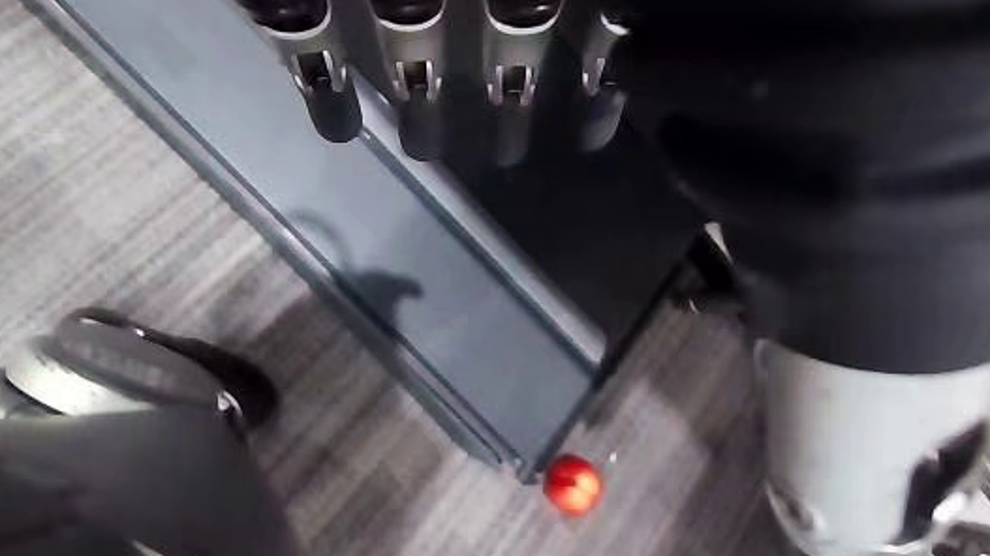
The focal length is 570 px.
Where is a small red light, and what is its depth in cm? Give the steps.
Pixel: (573, 485)
Opposite edges: (554, 503), (591, 466)
Apparent span = sqrt((591 - 554)^2 + (503 - 466)^2) = 52 px
Actual span: about 5.5 cm
Depth = focal length * actual span / apparent span = 570 * 5.5 / 52 = 60.3 cm
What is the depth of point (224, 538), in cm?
18.9
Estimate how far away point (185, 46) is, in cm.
43.8
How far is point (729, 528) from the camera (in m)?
0.740
